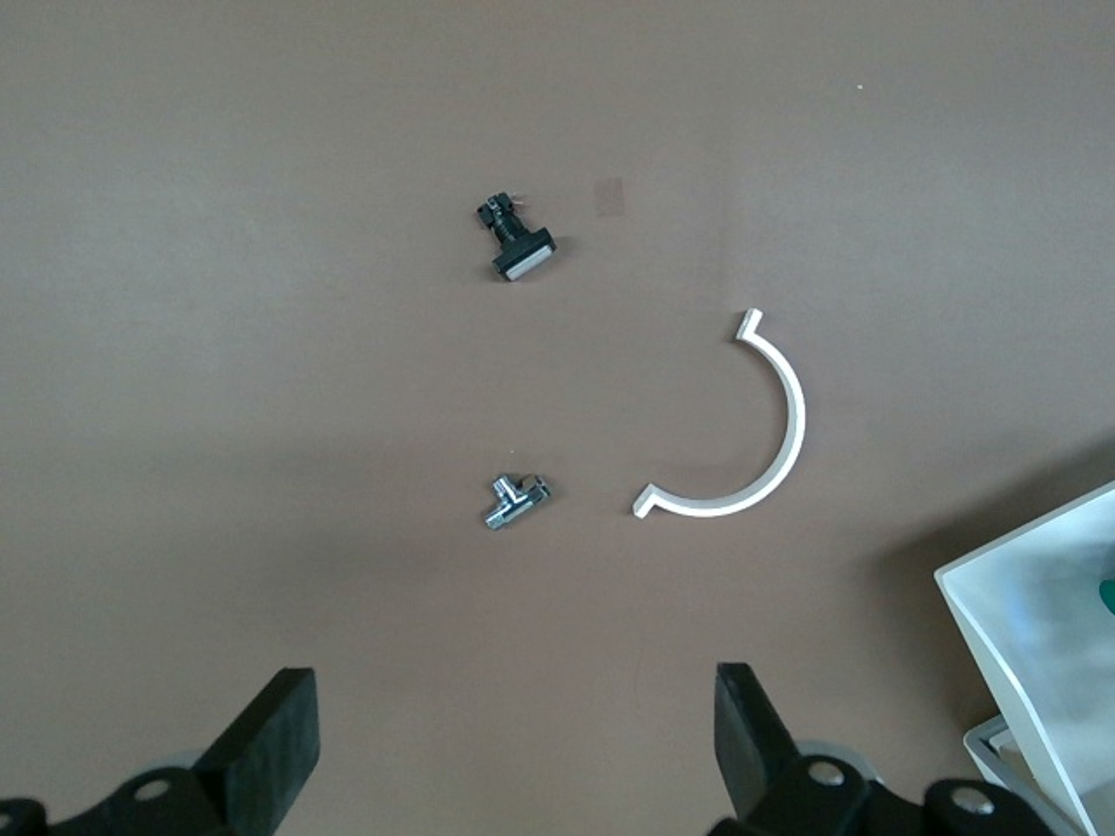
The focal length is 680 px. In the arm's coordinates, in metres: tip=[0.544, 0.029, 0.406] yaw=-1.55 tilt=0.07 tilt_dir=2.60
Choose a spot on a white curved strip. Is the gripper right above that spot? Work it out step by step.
White curved strip: at (652, 497)
Where the gripper would land: (569, 427)
Gap right in the image ≈ 0.068 m
Gap up in the image ≈ -0.057 m
Image right, in the arm's axes = (cos(yaw), sin(yaw)) = (cos(-1.55), sin(-1.55)) = (0.021, -1.000)
Image up, in the arm's axes = (-sin(yaw), cos(yaw)) = (1.000, 0.021)
Move = gap right * image right + gap up * image up = 0.068 * (0.021, -1.000) + (-0.057) * (1.000, 0.021) = (-0.056, -0.069) m
New position = tip + move = (0.544, 0.029) + (-0.056, -0.069) = (0.488, -0.040) m
Distance to move = sqrt((-0.056)^2 + (-0.069)^2) = 0.089 m
Lined up (within 0.02 m)? 0.089 >= 0.02, so no
